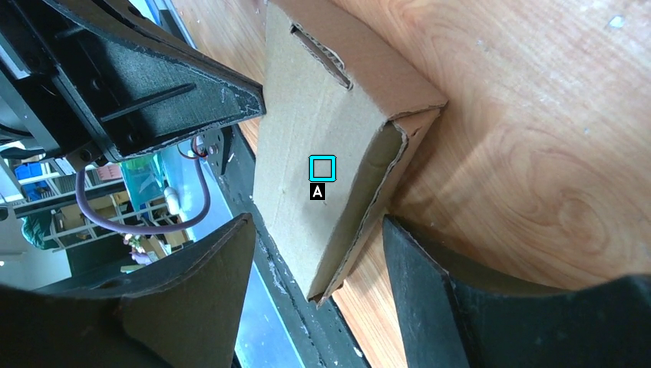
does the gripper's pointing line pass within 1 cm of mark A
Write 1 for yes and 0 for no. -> 0
